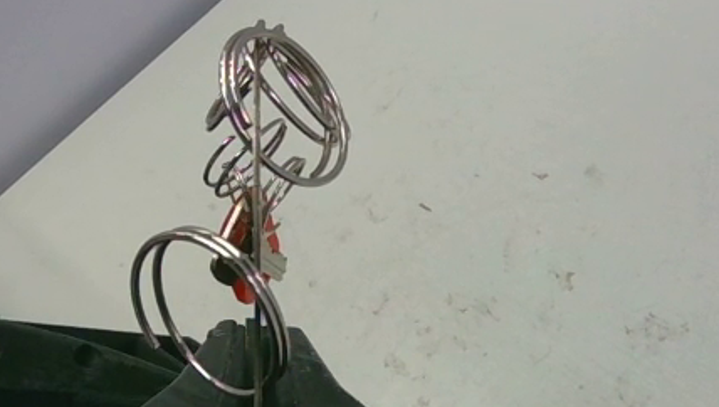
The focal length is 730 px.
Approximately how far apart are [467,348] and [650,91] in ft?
0.886

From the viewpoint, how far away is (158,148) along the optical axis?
2.358ft

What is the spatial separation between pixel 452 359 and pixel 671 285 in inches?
6.07

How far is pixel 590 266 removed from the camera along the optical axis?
0.538 metres

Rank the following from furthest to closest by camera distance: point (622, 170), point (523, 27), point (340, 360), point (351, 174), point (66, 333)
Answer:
1. point (523, 27)
2. point (351, 174)
3. point (622, 170)
4. point (340, 360)
5. point (66, 333)

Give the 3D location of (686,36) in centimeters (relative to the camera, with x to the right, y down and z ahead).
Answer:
(27.0, -13.8, 65.1)

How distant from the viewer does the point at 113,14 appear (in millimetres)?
767

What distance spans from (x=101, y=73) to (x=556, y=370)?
1.860 ft

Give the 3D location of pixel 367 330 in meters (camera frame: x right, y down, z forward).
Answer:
(0.004, 0.095, 0.543)

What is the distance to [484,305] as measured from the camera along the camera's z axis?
1.758ft

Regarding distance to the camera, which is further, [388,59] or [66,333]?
[388,59]

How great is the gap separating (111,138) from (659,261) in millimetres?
525

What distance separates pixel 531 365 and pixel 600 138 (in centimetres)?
20.4

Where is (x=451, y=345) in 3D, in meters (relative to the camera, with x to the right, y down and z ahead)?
(0.063, 0.101, 0.522)

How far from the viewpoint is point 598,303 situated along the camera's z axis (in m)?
0.519

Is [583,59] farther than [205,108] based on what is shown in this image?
No

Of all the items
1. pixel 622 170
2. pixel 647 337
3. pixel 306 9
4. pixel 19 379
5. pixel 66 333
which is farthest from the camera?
pixel 306 9

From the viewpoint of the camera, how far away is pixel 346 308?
55.9 cm

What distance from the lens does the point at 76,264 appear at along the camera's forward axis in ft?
2.134

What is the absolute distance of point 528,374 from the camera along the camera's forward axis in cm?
49.7

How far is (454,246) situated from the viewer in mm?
573

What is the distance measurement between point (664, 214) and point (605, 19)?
21.9cm
